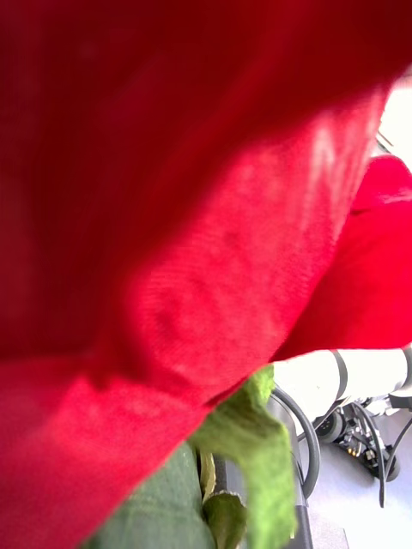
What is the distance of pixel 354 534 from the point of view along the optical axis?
1670mm

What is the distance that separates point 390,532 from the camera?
6.052ft

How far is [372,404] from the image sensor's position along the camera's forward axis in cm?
215.3

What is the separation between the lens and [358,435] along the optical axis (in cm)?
205.3

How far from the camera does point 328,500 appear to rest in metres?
1.720
